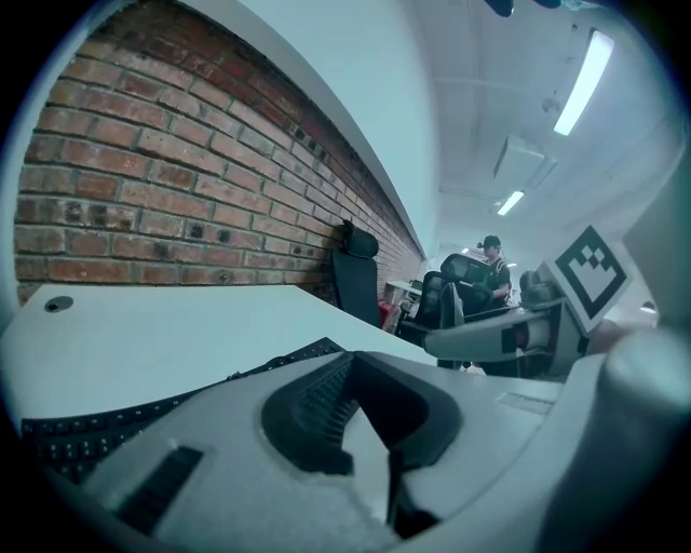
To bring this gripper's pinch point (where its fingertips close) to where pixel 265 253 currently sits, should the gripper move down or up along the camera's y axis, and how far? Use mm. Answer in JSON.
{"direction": "up", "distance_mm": 130}

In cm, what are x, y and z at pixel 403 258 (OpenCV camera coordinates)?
(79.6, -24.3, 229.7)

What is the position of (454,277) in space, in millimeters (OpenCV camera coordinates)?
(698, 12, 970)

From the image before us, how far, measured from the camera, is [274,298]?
0.485 meters

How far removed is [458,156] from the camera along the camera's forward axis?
6.931 feet

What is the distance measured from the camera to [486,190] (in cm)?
255.8

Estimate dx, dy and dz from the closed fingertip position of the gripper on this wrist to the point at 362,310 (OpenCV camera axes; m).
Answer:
(0.060, 0.124, 0.695)

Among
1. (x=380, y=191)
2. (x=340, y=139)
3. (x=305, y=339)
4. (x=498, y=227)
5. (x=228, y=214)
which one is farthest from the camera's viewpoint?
(x=498, y=227)

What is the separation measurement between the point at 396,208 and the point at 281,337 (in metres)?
1.333

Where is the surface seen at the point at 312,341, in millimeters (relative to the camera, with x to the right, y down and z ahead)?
(-78, 144, 332)

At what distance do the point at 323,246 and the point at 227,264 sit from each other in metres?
0.441

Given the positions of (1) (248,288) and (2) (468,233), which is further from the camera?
(2) (468,233)

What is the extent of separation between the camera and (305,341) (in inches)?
12.68

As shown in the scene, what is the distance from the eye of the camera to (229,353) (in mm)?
211

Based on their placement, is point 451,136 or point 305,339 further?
point 451,136

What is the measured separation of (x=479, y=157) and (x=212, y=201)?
341.1 cm

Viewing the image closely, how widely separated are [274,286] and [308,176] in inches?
17.55

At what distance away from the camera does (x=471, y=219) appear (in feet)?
11.070

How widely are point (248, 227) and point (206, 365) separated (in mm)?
408

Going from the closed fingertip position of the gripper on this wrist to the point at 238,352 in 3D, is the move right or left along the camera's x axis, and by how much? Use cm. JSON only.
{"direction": "left", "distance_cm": 18.9}

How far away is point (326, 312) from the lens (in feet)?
1.655

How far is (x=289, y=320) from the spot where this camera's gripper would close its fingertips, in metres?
0.325

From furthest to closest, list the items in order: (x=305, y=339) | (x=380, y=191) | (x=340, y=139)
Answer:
1. (x=380, y=191)
2. (x=340, y=139)
3. (x=305, y=339)

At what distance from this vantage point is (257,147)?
0.372 meters

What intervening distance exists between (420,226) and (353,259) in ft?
5.297

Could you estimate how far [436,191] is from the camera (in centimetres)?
255.9

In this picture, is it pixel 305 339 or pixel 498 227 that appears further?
pixel 498 227
